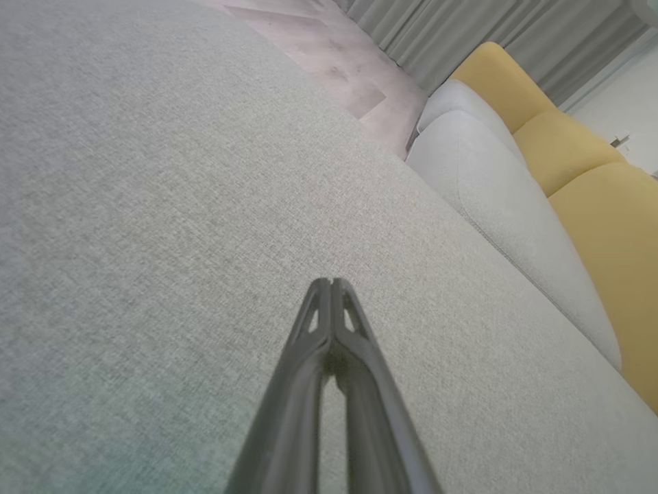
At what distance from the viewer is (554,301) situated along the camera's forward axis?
65.3cm

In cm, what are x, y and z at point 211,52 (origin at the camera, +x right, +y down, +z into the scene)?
(-9.8, -16.2, 28.2)

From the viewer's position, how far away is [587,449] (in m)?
0.25

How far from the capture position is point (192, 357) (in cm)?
12.9

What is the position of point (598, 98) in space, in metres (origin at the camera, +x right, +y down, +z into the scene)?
(2.036, -1.127, 2.508)

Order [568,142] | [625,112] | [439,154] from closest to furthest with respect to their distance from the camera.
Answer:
[439,154], [568,142], [625,112]

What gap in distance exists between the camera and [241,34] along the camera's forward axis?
366 millimetres

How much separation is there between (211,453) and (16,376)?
0.221 ft

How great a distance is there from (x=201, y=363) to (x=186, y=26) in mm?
298

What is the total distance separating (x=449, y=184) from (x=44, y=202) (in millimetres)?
700

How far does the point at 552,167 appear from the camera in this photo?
1.65 metres

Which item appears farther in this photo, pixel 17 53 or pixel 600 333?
pixel 600 333

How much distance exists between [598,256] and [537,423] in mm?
1068

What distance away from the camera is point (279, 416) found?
6.0 centimetres

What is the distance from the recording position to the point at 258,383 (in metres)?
0.14

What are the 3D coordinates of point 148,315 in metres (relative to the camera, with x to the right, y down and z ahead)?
(-0.070, 0.027, 0.128)

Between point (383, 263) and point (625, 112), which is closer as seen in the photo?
point (383, 263)

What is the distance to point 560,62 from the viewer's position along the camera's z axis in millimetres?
2861

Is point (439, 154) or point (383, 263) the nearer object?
point (383, 263)

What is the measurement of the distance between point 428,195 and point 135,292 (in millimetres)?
322

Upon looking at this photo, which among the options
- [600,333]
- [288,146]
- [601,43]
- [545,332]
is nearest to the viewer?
[288,146]

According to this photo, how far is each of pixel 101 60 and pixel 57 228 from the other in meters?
0.12

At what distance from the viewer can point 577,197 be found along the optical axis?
4.418 feet
